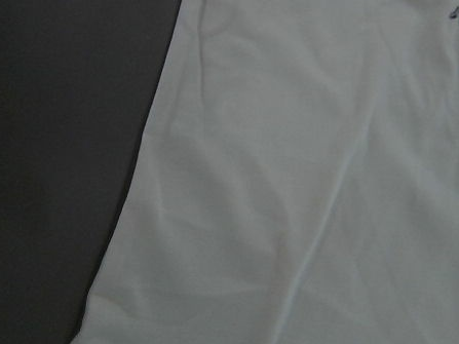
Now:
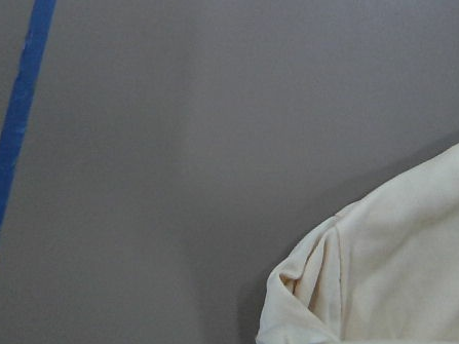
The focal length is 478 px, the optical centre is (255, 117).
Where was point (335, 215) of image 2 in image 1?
out of view
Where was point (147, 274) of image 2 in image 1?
out of view
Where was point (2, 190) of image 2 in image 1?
out of view
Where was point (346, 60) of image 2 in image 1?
out of view
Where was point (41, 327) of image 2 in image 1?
out of view
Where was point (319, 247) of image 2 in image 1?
out of view
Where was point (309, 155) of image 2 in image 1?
out of view
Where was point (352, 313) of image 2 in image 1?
out of view
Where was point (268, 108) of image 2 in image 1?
out of view
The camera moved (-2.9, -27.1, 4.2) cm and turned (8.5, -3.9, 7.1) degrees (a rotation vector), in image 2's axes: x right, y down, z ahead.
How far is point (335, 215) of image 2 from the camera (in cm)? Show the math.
Same point in image 1: out of view, so can't triangulate
Estimated depth: about 24.5 cm
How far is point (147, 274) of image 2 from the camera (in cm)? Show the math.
Same point in image 1: out of view, so can't triangulate
Estimated depth: about 22.3 cm
